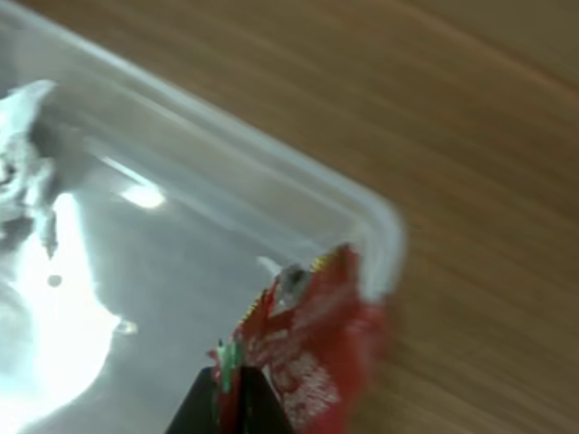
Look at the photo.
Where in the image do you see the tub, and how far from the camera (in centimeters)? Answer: <202, 142>, 24.0 cm
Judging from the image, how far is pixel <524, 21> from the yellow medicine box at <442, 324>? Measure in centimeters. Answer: Not in frame
